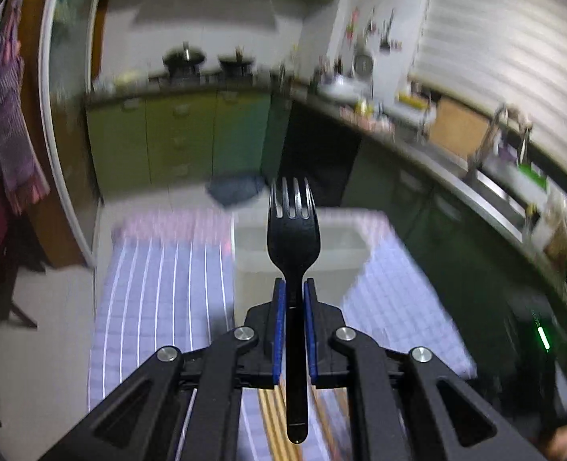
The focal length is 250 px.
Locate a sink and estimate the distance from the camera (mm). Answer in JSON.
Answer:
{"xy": [495, 180], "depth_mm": 905}

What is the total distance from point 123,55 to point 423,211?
2.204m

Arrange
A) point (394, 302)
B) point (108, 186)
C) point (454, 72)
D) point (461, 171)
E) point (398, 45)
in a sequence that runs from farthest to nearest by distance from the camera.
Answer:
point (108, 186), point (398, 45), point (454, 72), point (461, 171), point (394, 302)

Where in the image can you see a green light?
[543, 336]

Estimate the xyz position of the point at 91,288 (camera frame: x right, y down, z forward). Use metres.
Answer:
(-1.040, 0.318, 1.000)

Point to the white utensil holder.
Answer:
(255, 250)

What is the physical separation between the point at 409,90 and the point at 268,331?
1.742m

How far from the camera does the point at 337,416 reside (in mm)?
240

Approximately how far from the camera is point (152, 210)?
1561 mm

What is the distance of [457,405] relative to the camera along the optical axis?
42mm

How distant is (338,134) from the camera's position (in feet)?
3.701

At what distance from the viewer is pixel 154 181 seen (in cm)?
159.3

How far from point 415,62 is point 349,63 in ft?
1.820

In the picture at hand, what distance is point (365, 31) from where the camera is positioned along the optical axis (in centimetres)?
129.9

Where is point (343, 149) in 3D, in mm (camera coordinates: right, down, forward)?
(291, -396, 1131)

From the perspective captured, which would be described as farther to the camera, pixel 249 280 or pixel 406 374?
pixel 249 280

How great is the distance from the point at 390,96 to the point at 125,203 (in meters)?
2.028

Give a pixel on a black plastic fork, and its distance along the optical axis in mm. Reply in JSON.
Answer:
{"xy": [293, 236], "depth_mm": 130}

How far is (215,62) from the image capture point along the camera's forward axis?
1653 millimetres

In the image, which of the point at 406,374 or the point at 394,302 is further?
the point at 394,302

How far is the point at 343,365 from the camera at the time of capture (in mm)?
66
